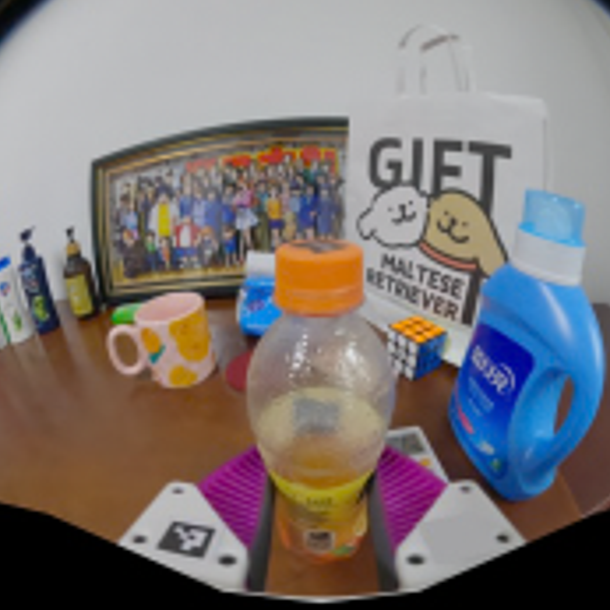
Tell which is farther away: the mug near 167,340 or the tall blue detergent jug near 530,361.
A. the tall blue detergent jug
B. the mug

B

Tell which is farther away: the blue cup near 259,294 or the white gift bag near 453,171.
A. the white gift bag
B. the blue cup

B

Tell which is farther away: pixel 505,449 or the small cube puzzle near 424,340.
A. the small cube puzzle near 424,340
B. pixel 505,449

A

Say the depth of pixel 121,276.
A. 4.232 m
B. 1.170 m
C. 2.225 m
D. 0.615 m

D

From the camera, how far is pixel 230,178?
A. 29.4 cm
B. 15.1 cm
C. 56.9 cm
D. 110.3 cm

C

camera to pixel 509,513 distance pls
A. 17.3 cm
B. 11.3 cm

A

